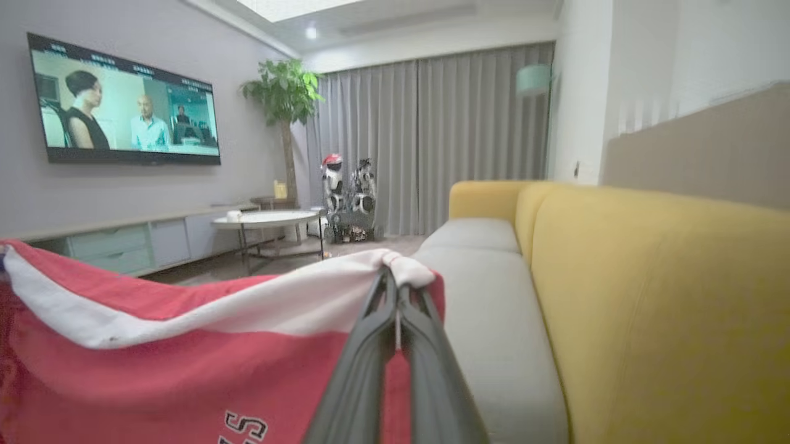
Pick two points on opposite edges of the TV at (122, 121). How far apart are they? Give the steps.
Physical size ≈ 71.1 cm
Edge pixels: (122, 162), (124, 59)
Apparent size = √((124 - 122)² + (162 - 59)²) = 103 px
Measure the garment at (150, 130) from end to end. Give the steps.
Physical size ≈ 22.3 cm
Edge pixels: (150, 119), (150, 150)
Apparent size = 150 - 119 = 31 px
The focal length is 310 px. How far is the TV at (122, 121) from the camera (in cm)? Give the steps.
Distance from the camera = focal length · physical size / apparent size = 310 · 71.1 / 103 = 214.0 cm
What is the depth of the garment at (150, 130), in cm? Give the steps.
Distance from the camera = focal length · physical size / apparent size = 310 · 22.3 / 31 = 223.0 cm
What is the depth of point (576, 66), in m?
2.062
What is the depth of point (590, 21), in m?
1.734
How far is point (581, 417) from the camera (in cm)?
49.4
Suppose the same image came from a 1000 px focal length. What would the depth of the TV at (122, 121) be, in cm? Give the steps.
Distance from the camera = focal length · physical size / apparent size = 1000 · 71.1 / 103 = 690.3 cm
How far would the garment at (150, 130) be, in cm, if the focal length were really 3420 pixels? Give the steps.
Distance from the camera = focal length · physical size / apparent size = 3420 · 22.3 / 31 = 2460.2 cm
